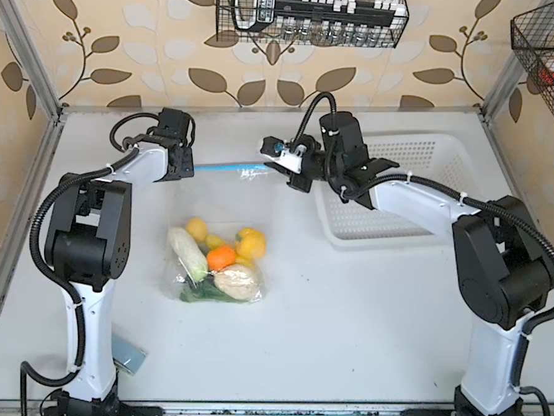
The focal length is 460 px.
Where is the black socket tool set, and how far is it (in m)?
(258, 4), 0.856 m
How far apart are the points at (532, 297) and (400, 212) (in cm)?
18.4
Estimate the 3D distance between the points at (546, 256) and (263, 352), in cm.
52.8
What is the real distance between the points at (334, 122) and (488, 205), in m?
0.274
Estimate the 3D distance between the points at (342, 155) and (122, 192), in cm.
36.5
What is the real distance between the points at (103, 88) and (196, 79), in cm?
25.3
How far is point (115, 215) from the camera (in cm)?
57.3
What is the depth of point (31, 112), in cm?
117.2
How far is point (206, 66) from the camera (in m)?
1.158
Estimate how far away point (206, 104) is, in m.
1.246
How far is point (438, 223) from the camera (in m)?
0.584
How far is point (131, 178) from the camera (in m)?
0.648
